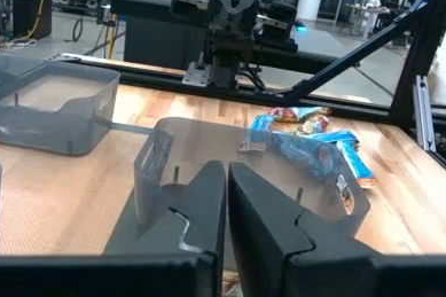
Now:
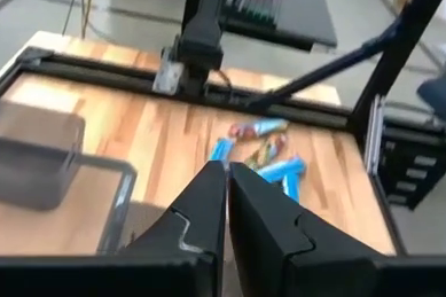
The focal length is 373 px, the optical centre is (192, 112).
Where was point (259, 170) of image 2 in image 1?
[307, 135]
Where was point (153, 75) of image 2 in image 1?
[181, 76]
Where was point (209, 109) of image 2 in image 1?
[241, 103]
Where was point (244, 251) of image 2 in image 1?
on the gripper
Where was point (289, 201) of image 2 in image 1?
on the gripper
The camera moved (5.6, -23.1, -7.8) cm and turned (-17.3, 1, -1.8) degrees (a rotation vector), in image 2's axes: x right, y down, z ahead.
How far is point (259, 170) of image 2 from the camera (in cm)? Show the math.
In image 1: (307, 135)
Lens distortion: small
Corrected for the turn = (307, 135) rotated by (17.3, -1, 1.8) degrees = (304, 24)
Disparity in y = 24 - 170 = -146 px
Pixels from centre = 24 - 112 = -88 px
Depth = (focal length × move down - pixels from centre × move ahead) / disparity = (373 × (-23.1) - (-88) × (-7.8)) / (-146) = (-8616.3 - 686.4) / (-146) = -9302.7 / (-146) = 63.7 cm
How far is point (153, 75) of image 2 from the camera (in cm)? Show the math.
In image 1: (181, 76)
Lens distortion: small
Corrected for the turn = (181, 76) rotated by (17.3, -1, 1.8) degrees = (176, -45)
Disparity in y = -45 - 75 = -120 px
Pixels from centre = -45 - 112 = -157 px
Depth = (focal length × move down - pixels from centre × move ahead) / disparity = (373 × (-23.1) - (-157) × (-7.8)) / (-120) = (-8616.3 - 1224.6) / (-120) = -9840.9 / (-120) = 82.0 cm
